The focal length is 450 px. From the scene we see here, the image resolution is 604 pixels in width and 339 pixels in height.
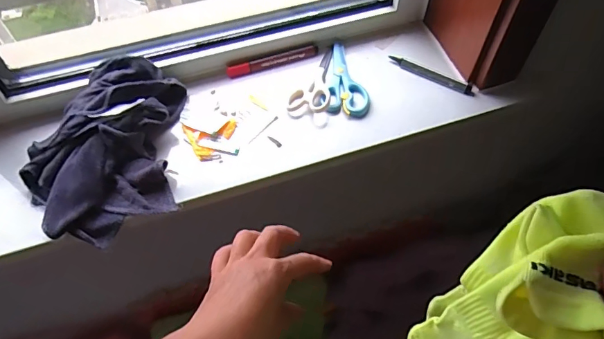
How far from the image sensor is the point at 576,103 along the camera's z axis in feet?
2.612

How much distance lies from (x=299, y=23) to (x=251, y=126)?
17.5cm

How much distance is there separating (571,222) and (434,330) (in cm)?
13.4

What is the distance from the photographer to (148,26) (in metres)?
0.681

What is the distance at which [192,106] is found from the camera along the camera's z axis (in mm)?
579

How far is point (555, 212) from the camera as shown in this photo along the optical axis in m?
0.296

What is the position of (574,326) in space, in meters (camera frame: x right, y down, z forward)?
(0.163, 0.094, 0.270)

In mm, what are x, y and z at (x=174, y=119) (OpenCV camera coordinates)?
(-157, -62, 559)

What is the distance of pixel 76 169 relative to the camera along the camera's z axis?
495 millimetres

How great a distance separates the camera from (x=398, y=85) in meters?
0.609

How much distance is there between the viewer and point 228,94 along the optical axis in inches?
23.29

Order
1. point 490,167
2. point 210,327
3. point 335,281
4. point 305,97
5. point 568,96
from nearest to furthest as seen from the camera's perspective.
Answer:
point 210,327, point 305,97, point 568,96, point 490,167, point 335,281

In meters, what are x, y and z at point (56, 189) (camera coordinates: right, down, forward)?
(-0.266, 0.022, 0.489)

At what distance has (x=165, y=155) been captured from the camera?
548 millimetres

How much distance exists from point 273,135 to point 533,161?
569 millimetres

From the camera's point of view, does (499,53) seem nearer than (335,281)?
Yes

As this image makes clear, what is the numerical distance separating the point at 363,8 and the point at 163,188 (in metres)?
0.369

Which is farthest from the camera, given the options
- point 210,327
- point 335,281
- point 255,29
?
point 335,281

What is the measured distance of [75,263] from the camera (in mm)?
808

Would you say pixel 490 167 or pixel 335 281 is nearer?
pixel 490 167

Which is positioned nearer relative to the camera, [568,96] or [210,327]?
[210,327]

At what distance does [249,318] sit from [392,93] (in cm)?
36.6

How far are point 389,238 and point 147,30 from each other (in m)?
0.599
